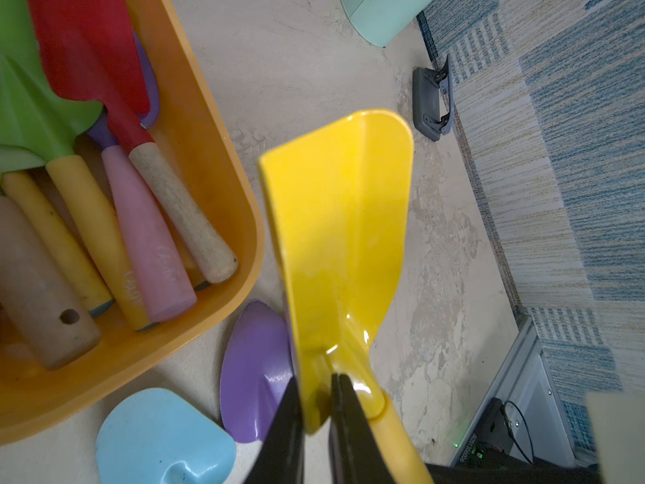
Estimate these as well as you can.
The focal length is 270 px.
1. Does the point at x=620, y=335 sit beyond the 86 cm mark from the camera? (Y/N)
N
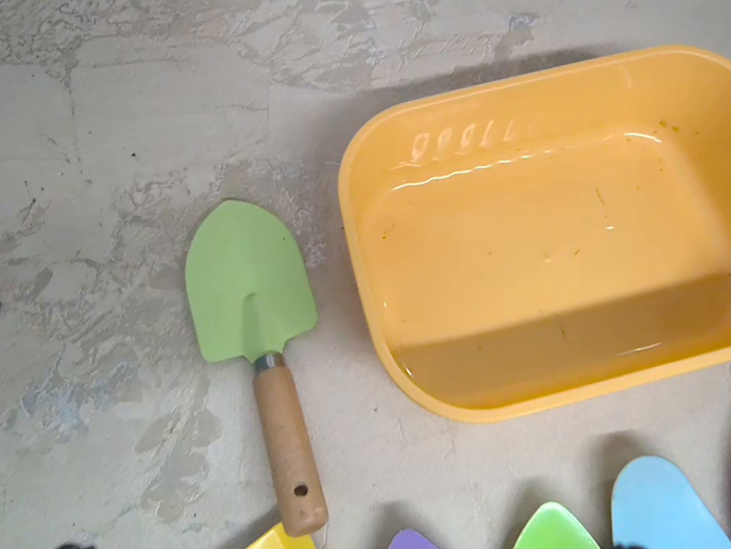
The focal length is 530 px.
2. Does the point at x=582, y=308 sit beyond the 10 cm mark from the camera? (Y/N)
Y
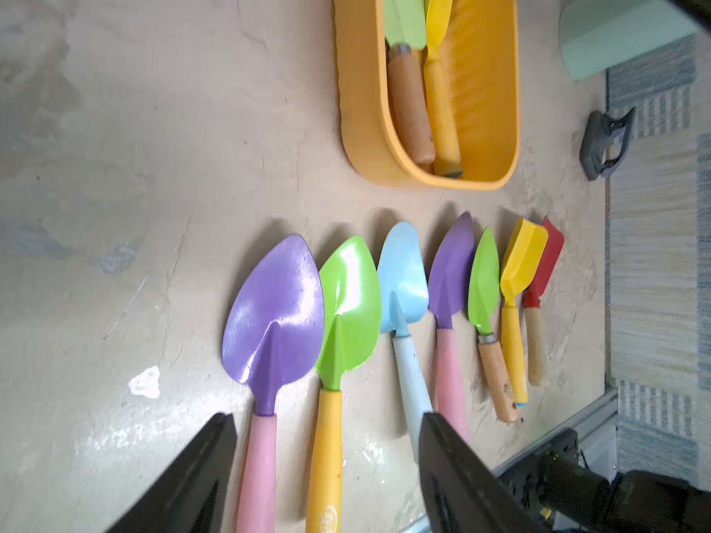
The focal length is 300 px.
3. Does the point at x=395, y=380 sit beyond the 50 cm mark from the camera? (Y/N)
N
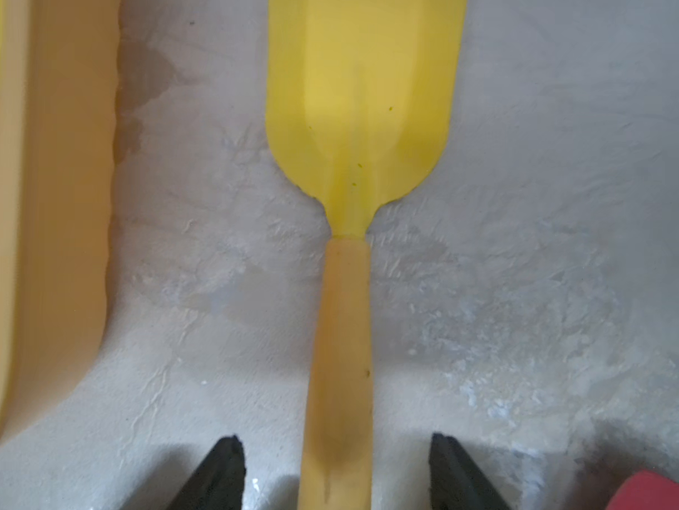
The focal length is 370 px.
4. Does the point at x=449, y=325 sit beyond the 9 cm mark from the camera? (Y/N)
Y
